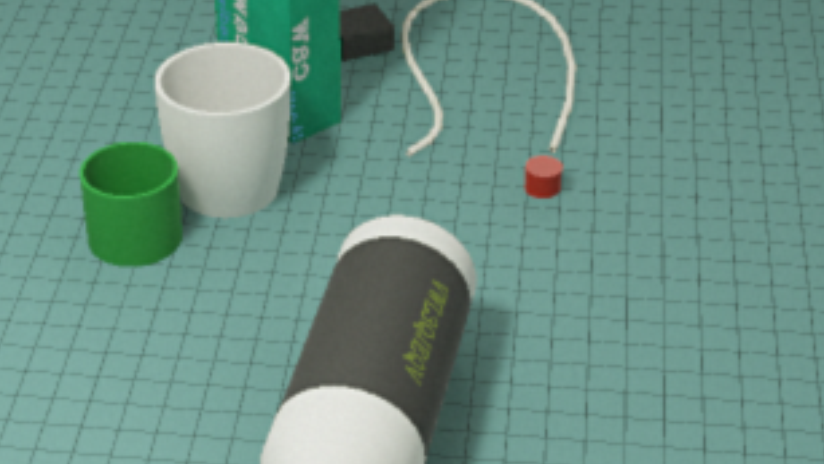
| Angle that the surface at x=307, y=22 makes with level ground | 90° |
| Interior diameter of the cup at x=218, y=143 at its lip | 61 millimetres |
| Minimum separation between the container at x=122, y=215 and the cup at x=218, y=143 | 5 millimetres |
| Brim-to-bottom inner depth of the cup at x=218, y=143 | 62 millimetres |
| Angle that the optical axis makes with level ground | 37° |
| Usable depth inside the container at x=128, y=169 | 34 millimetres |
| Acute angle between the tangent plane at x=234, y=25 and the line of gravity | 0° |
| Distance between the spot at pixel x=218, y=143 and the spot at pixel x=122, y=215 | 59 millimetres |
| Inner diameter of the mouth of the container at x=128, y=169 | 44 millimetres |
